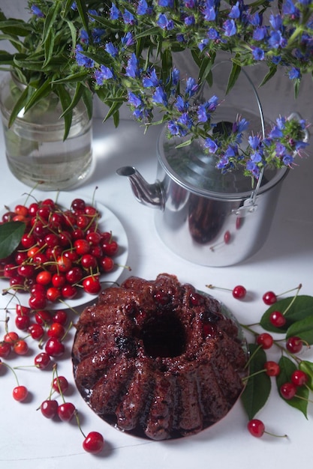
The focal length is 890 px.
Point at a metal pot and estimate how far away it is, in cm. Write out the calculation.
Location: (206, 205)
Endpoints: (120, 168), (267, 234)
Size in the image = sqrt((267 - 120)^2 + (234 - 168)^2) = 161 px
Actual size ≈ 21.6 cm
Depth = focal length * actual size / size in the image = 890 * 21.6 / 161 = 119.4 cm
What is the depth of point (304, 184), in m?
1.37
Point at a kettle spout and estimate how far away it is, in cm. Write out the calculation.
Location: (143, 188)
Endpoints: (121, 167), (164, 207)
Size in the image = sqrt((164 - 121)^2 + (207 - 167)^2) = 59 px
Actual size ≈ 8.0 cm
Depth = focal length * actual size / size in the image = 890 * 8.0 / 59 = 120.7 cm
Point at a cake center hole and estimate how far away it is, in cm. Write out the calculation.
Location: (164, 336)
Endpoints: (163, 314), (164, 356)
Size in the image = sqrt((164 - 163)^2 + (356 - 314)^2) = 42 px
Actual size ≈ 5.4 cm
Depth = focal length * actual size / size in the image = 890 * 5.4 / 42 = 114.4 cm
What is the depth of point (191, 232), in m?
1.22
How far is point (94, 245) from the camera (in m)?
1.23
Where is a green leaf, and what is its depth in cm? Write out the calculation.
Location: (256, 383)
Endpoints: (252, 418), (257, 345)
Size in the image = sqrt((257 - 252)^2 + (418 - 345)^2) = 73 px
Actual size ≈ 9.3 cm
Depth = focal length * actual size / size in the image = 890 * 9.3 / 73 = 113.4 cm
